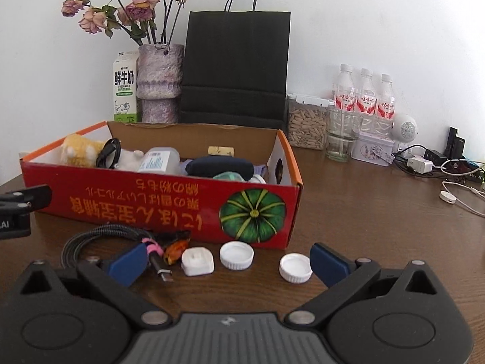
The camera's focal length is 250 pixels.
<question>Would the white square adapter at (197,262) need a longer hook than the seed jar at (306,125) to pull it in to the camera?</question>
<answer>No.</answer>
<question>If I tell you to grab whichever is farther left in the image, which do you take, the dark blue pouch at (219,166) or the seed jar at (306,125)?</question>
<answer>The dark blue pouch.</answer>
<question>If I pad the canvas so the red cardboard box at (162,208) ends up centred, which side needs the extra padding, right or left?</question>
<answer>Left.</answer>
<question>In a top-bottom mirrored copy of this photo, which side shows the milk carton at (125,91), right or left?</question>
<answer>Left.</answer>
<question>Going by the picture, should the milk carton at (125,91) be shifted left or right to make it more off-centre?</question>
<answer>Left.</answer>
<question>To keep a tool well away from the dark blue pouch at (219,166), on which side of the seed jar at (306,125) should it wait, right or left in the image?</question>
<answer>Right.</answer>
